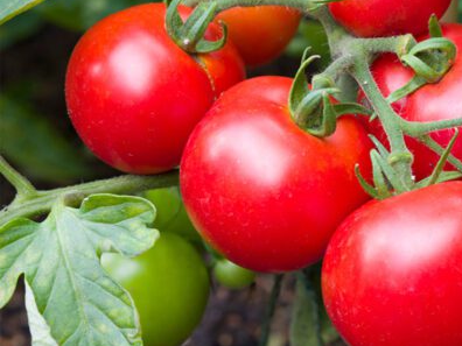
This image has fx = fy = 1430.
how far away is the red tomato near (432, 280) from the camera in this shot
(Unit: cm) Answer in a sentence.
Along the camera's viewing axis, the red tomato near (432, 280) is 44.3 cm out.
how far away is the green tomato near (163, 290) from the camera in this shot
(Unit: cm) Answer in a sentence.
Along the camera's viewing axis, the green tomato near (163, 290) is 57.0 cm out.
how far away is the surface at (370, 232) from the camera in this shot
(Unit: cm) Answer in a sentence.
Along the camera's viewing axis, the surface at (370, 232) is 45.1 cm out.
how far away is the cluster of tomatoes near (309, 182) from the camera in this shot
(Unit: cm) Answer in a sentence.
Along the camera's viewing axis, the cluster of tomatoes near (309, 182) is 47.0 cm out.
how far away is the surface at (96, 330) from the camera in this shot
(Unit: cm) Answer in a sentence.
Along the camera's viewing axis, the surface at (96, 330) is 47.4 cm out.
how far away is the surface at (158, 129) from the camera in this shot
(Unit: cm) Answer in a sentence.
Along the camera's viewing axis, the surface at (158, 129) is 50.8 cm out.
